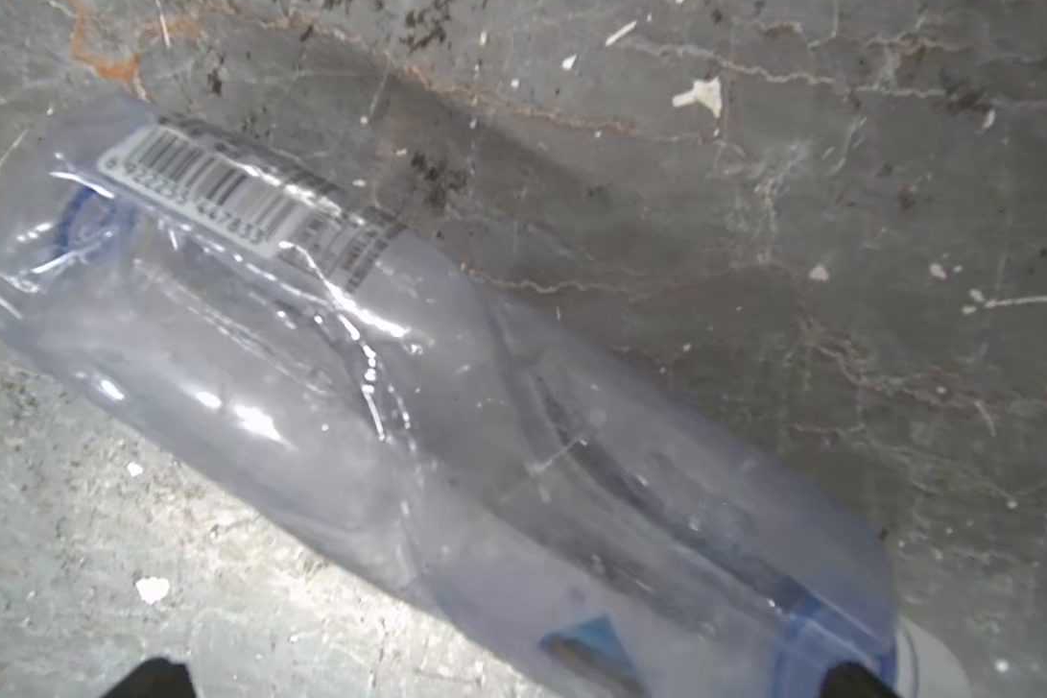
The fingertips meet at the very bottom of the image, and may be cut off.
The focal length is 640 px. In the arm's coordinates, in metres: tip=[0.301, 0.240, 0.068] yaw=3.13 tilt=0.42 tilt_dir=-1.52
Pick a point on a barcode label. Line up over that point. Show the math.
Barcode label: pixel (227, 187)
Going straight down, the gripper lands at: (505, 537)
Error right in the image ≈ -0.043 m
Error up in the image ≈ 0.071 m
Image right, in the arm's axes = (cos(yaw), sin(yaw)) = (cos(3.13), sin(3.13)) = (-1.000, 0.012)
Image up, in the arm's axes = (-sin(yaw), cos(yaw)) = (-0.012, -1.000)
Move = error right · image right + error up · image up = -0.043 · (-1.000, 0.012) + 0.071 · (-0.012, -1.000) = (0.042, -0.072) m
Target = tip + move = (0.301, 0.240) + (0.042, -0.072) = (0.343, 0.168) m
Distance to move = √(0.042² + (-0.072)²) = 0.083 m
Lined up before moving (within 0.02 m)? 0.083 ≥ 0.02, so no
